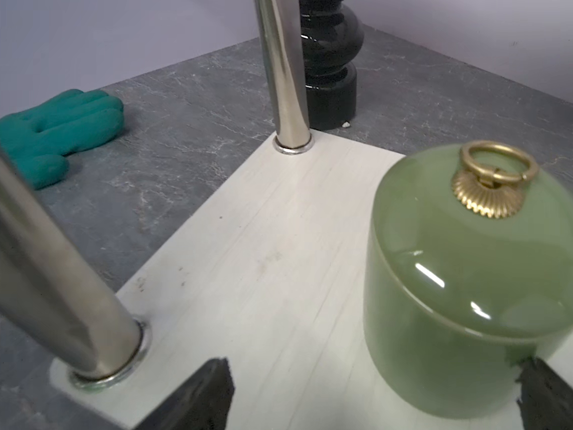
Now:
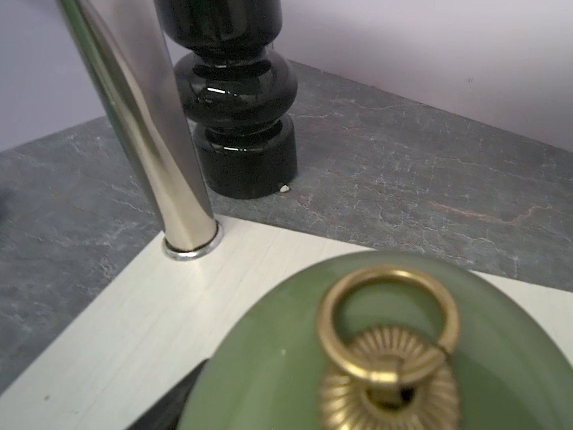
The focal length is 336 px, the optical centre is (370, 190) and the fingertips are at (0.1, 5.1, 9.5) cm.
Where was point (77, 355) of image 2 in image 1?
[232, 199]
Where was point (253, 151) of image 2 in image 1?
[323, 90]
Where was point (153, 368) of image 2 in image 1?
[281, 210]
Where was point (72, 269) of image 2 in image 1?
[192, 167]
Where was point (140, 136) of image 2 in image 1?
[277, 57]
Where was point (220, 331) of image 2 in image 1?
[320, 197]
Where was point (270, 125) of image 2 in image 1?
[339, 69]
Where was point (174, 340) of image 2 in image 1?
[291, 198]
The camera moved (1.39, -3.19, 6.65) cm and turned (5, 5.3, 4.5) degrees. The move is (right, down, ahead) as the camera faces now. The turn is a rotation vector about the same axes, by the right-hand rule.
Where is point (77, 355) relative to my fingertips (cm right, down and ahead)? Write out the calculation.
Same point in image 1: (232, 199)
Lens distortion: small
Without the rotation = (232, 199) rotated by (-5, -5.3, -4.5) degrees = (195, 242)
Disparity in x = 195 − 77 = 118 px
Pixels from centre = 195 − 370 = -175 px
Depth = (focal length × move right − pixels from centre × move ahead) / disparity = (336 × 1.39 − (-175) × 6.65) / 118 = (467.04 − (-1163.75)) / 118 = 1630.79 / 118 = 13.8 cm
Right of the camera ≈ -12.1 cm
Down from the camera ≈ 6.4 cm
From the fingertips = (right, down, depth) − fingertips = (-12.1, 6.4, 13.8) − (0.1, 5.1, 9.5) = (-12.2, 1.3, 4.3) cm
If I closed now, would that point be between the fingertips? no
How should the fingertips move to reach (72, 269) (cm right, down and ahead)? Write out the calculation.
Same point in image 1: (192, 167)
Lens distortion: small
Without the rotation = (192, 167) rotated by (-5, -5.3, -4.5) degrees = (150, 212)
Disparity in x = 150 − 72 = 78 px
Pixels from centre = 150 − 370 = -220 px
Depth = (focal length × move right − pixels from centre × move ahead) / disparity = (336 × 1.39 − (-220) × 6.65) / 78 = (467.04 − (-1463)) / 78 = 1930.04 / 78 = 24.7 cm
Right of the camera ≈ -22.0 cm
Down from the camera ≈ 5.5 cm
From the fingertips = (right, down, depth) − fingertips = (-22.0, 5.5, 24.7) − (0.1, 5.1, 9.5) = (-22.1, 0.4, 15.2) cm
If I closed now, would that point be between the fingertips? no
